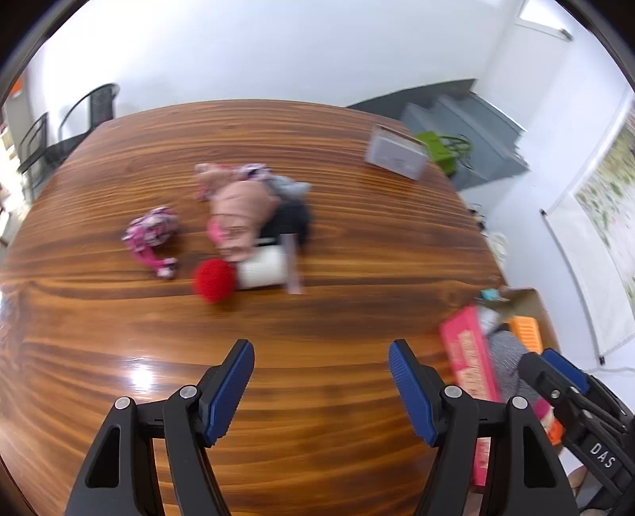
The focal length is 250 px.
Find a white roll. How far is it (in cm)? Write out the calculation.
Pixel: (265, 267)
Edges: (237, 270), (286, 262)
Span in the image = sqrt((286 - 237)^2 + (270 - 262)^2) = 50 px
True span ≈ 4.7 cm
Depth = focal length * true span / span in the image = 250 * 4.7 / 50 = 23.5 cm
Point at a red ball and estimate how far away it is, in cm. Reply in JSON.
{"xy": [214, 276], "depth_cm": 20.2}
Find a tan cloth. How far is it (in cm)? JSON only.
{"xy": [241, 206], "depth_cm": 20.7}
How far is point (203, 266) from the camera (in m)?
0.206
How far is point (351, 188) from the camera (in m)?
0.365
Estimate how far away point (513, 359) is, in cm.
16.2
